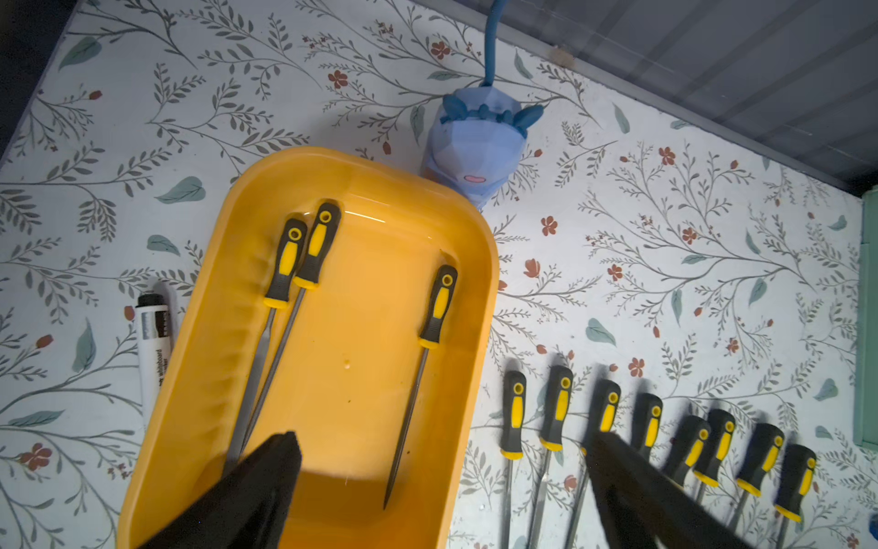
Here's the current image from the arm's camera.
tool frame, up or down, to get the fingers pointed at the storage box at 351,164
up
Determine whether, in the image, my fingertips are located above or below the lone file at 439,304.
Below
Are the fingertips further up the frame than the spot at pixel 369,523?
Yes
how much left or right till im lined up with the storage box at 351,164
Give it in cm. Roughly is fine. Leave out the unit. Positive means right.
-5
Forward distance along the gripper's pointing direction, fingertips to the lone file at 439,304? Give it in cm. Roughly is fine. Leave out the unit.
14
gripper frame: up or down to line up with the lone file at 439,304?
down
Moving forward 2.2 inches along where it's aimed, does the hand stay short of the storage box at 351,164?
Yes
